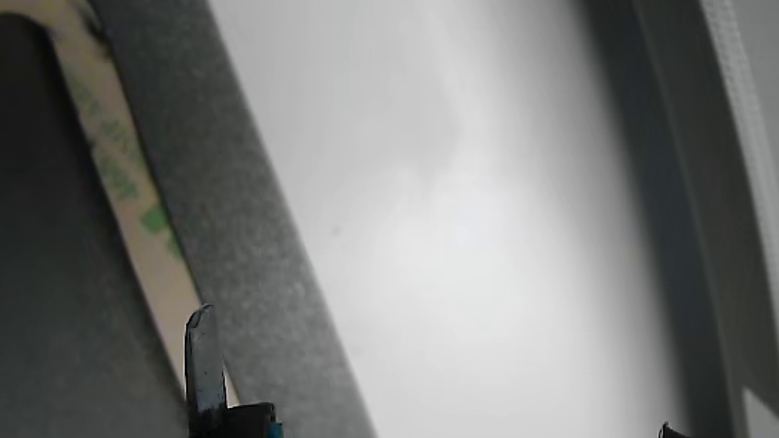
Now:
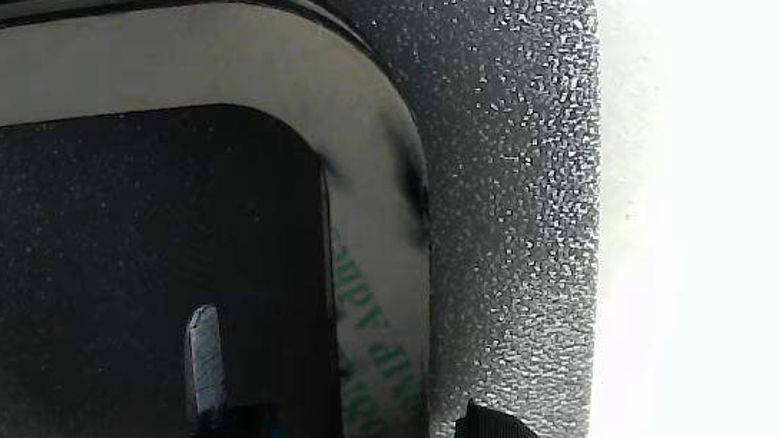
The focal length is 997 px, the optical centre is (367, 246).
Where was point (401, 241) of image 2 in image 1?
[103, 60]
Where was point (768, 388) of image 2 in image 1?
[408, 129]
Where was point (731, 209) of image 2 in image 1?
[321, 10]
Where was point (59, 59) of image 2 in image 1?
out of view
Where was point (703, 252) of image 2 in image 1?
[312, 42]
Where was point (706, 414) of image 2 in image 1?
[366, 155]
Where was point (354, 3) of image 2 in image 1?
out of view
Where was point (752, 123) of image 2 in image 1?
out of view
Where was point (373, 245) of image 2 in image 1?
[89, 66]
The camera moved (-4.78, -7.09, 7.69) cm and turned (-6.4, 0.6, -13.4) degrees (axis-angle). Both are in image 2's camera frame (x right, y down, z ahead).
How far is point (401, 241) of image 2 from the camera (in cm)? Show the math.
In image 1: (103, 60)
Lens distortion: too large to triangulate
Depth by eye ≈ 11.2 cm
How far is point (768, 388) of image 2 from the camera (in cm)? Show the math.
In image 1: (408, 129)
Lens distortion: too large to triangulate
Depth by eye ≈ 14.3 cm
